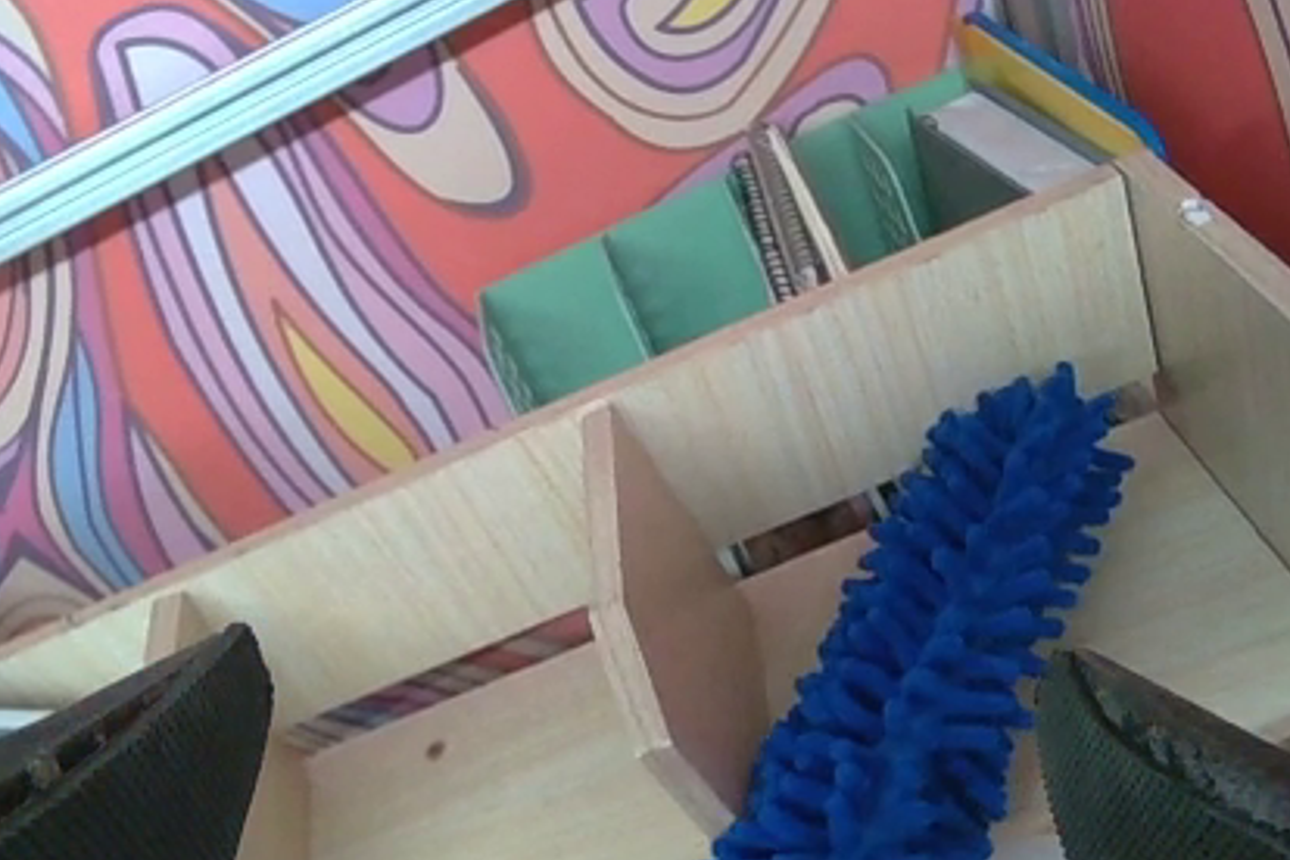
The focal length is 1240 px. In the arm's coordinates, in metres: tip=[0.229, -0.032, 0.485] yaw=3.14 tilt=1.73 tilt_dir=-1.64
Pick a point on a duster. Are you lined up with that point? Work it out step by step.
Duster: at (889, 824)
Where the gripper would land if lowered straight down: below the image
Gap right in the image ≈ -0.006 m
Gap up in the image ≈ 0.098 m
Image right, in the arm's axes = (cos(yaw), sin(yaw)) = (cos(3.14), sin(3.14)) = (-1.000, 0.002)
Image up, in the arm's axes = (-sin(yaw), cos(yaw)) = (-0.002, -1.000)
Move = gap right × image right + gap up × image up = -0.006 × (-1.000, 0.002) + 0.098 × (-0.002, -1.000) = (0.006, -0.098) m
New position = tip + move = (0.229, -0.032) + (0.006, -0.098) = (0.235, -0.130) m
Distance to move = √(0.006² + (-0.098)²) = 0.098 m
Lined up (within 0.02 m)? 0.098 ≥ 0.02, so no
